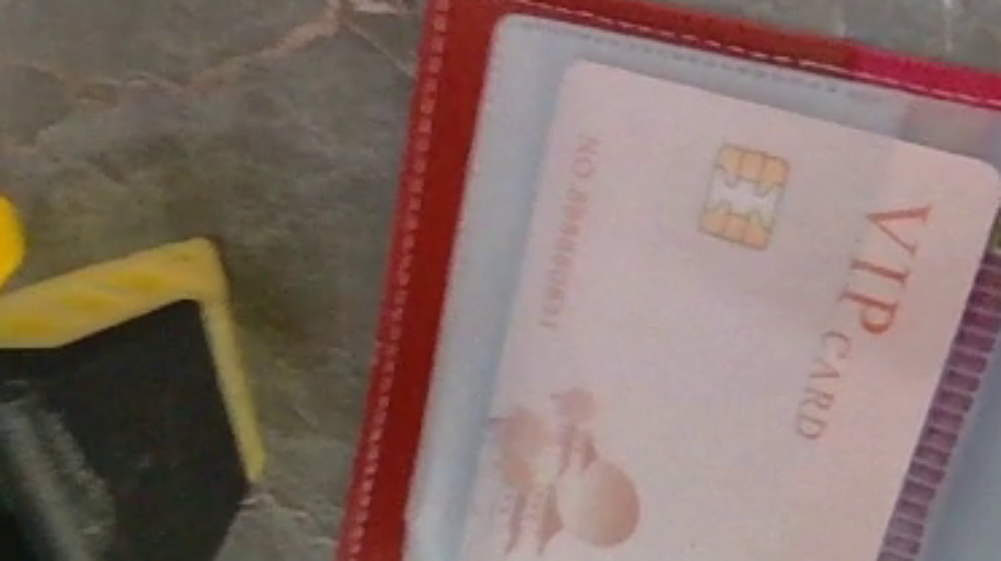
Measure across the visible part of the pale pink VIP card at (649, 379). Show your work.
Actual size ≈ 5.7 cm
Edge pixels: (506, 342), (913, 449)
Size in pixels = √((913 − 506)² + (449 − 342)²) = 421 px
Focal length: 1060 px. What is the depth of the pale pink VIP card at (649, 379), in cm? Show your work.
Distance = focal length × actual size ÷ size in pixels = 1060 × 5.7 ÷ 421 = 14.4 cm
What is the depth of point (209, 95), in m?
0.18
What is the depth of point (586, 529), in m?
0.15
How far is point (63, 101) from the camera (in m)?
0.20
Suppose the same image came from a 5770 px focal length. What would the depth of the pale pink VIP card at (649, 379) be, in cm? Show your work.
Distance = focal length × actual size ÷ size in pixels = 5770 × 5.7 ÷ 421 = 78.1 cm
